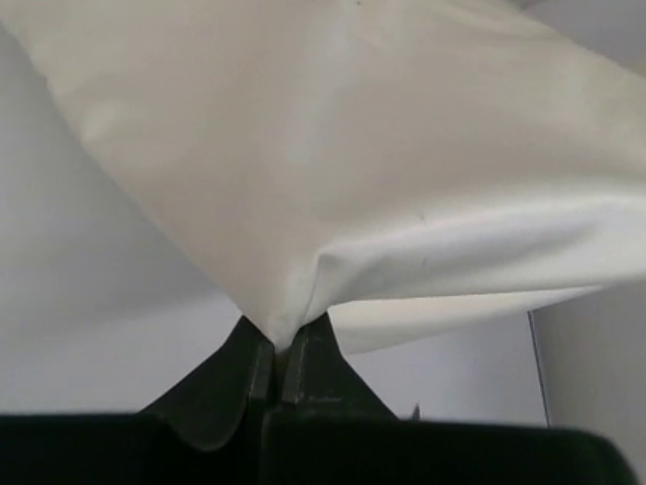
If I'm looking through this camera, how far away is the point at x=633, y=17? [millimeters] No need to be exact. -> 766 mm
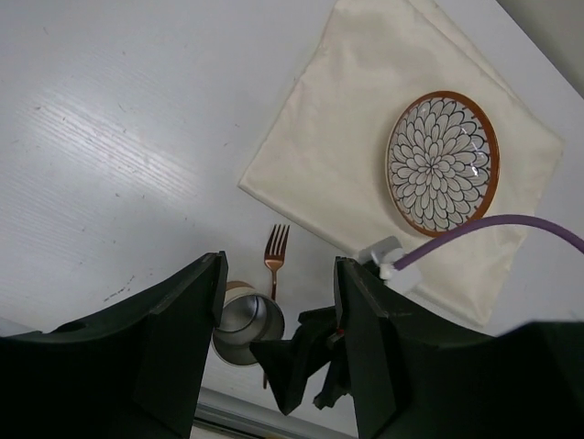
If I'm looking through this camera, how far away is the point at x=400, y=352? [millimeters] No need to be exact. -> 64 mm
